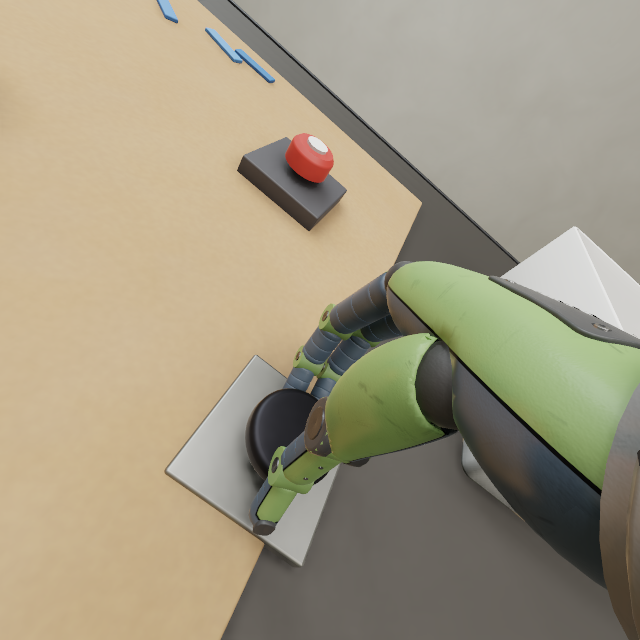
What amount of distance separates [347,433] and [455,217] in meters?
0.606

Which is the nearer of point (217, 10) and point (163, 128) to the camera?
point (163, 128)

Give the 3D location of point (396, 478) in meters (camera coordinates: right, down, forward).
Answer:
(0.056, 0.115, 0.239)

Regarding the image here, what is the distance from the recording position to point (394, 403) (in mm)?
83

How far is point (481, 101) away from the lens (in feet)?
6.363

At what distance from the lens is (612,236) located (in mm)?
2088

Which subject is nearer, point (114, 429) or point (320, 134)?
point (114, 429)

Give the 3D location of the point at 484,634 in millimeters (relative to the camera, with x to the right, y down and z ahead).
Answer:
(106, 202, 212)

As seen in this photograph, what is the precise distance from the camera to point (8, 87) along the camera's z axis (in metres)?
0.228

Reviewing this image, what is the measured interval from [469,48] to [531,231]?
46.04 inches

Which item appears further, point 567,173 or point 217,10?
point 567,173

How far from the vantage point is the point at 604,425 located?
4.7cm

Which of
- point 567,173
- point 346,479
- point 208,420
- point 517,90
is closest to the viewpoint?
point 208,420

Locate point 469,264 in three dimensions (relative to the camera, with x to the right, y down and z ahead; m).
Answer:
(0.239, -0.089, 0.525)

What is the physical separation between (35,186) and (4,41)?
15.1cm

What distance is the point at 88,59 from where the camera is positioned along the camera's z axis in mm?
287

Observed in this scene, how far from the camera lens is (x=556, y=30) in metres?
1.665

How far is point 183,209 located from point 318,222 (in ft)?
0.450

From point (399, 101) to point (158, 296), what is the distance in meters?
2.412

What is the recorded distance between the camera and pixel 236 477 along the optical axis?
172 mm

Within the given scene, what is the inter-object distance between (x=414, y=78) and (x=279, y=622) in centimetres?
251.3

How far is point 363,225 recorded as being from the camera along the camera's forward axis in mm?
389

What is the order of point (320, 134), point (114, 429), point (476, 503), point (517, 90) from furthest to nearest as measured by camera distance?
point (517, 90), point (320, 134), point (476, 503), point (114, 429)
